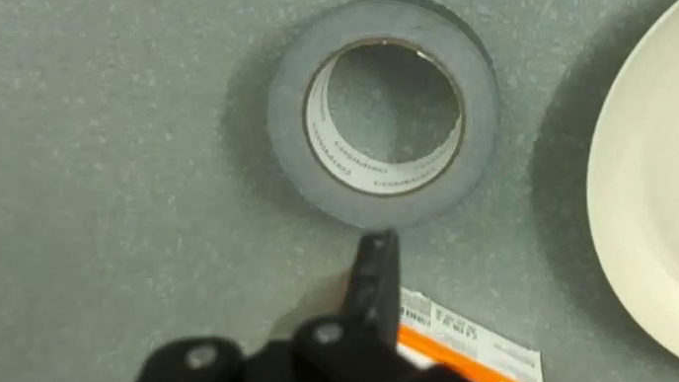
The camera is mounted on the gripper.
[request] What is the distance between the camera and point (x=67, y=327) in meters?
[reply] From where the picture was taken, point (x=67, y=327) is about 0.498 m away.
[request] Are the camera and point (x=651, y=122) separated by more than 0.5 m?
[reply] no
[request] Which one is closer up, point (x=547, y=55) or point (x=497, y=335)?
[reply] Of point (x=497, y=335) and point (x=547, y=55), the one nearer the lens is point (x=547, y=55).
[request] Between point (x=550, y=305) and point (x=20, y=57), how far is it in meters?
[reply] A straight line from point (x=20, y=57) to point (x=550, y=305) would be 0.342 m long.
[request] Tell me how far into the scene point (x=662, y=288) sits, measured from the camera. In meters, please.
[reply] The z-distance from the camera to point (x=662, y=288) is 0.401 m.
[request] Tell me how far into the scene point (x=550, y=305) sits, measured from the camera. In meters, please.
[reply] Seen from the camera, point (x=550, y=305) lies at a depth of 0.437 m.
[request] Please compute the straight-line distance between point (x=651, y=122) and point (x=547, y=55). In meters, please.
[reply] The real-world distance between point (x=651, y=122) and point (x=547, y=55) is approximately 0.069 m.
[request] Checking: how far is point (x=20, y=57) from my camera right now in meters?
[reply] Point (x=20, y=57) lies at roughly 0.441 m from the camera.
